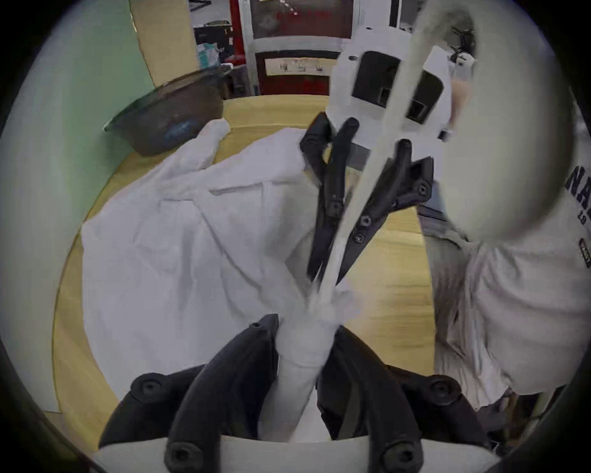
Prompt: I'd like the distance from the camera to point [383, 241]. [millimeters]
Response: 218 mm

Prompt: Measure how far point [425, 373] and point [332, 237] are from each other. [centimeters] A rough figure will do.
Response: 21 cm

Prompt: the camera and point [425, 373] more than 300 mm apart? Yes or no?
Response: no

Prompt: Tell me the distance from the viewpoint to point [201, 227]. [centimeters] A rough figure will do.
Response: 22 cm

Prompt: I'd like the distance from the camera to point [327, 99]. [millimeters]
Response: 471 mm

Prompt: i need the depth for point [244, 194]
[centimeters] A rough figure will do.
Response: 25 cm

